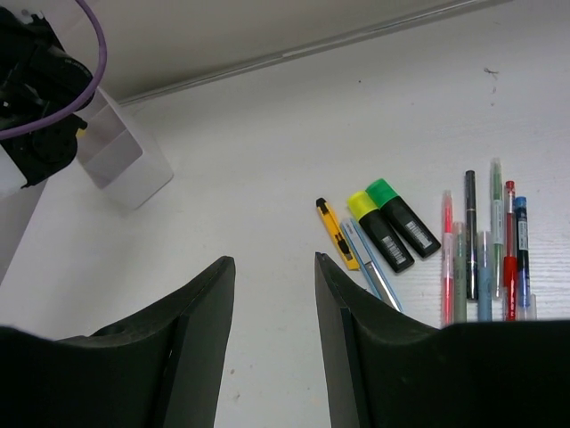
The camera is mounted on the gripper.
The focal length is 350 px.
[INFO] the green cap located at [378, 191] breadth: 1.0 inches
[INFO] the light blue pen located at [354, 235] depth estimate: 15.9 inches
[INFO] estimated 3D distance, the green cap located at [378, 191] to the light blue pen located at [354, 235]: 2.3 inches
